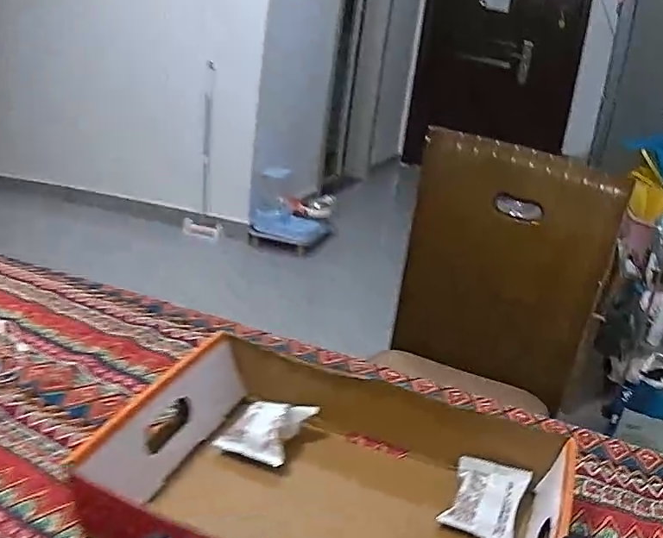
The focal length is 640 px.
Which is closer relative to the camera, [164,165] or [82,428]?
[82,428]

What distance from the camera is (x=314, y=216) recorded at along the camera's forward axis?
3153mm

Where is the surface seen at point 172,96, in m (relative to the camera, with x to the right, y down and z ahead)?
(-0.762, -0.850, 2.973)

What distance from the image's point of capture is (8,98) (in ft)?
11.106

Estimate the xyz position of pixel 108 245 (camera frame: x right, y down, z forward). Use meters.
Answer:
(-1.035, -0.138, 2.880)

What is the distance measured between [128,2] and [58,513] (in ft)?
9.837

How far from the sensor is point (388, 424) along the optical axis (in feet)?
1.804

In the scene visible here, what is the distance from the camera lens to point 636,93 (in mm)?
2603

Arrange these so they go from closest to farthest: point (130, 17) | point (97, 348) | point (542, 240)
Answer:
point (97, 348)
point (542, 240)
point (130, 17)

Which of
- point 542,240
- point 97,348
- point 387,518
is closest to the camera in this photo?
point 387,518

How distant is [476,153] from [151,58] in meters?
2.254

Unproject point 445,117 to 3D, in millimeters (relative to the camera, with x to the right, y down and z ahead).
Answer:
(834, -1164, 4732)

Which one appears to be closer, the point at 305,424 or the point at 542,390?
the point at 305,424

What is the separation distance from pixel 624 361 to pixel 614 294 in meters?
0.308

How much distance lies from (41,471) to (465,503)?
0.354 meters

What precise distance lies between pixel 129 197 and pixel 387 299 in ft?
4.982

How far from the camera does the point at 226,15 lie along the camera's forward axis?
2.734 metres

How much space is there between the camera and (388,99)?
4.507 meters

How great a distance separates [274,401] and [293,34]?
2.692m

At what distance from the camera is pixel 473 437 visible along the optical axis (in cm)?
52.0

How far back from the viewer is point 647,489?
1.756 ft

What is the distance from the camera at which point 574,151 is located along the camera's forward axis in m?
4.449

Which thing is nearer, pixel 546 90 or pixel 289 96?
pixel 289 96
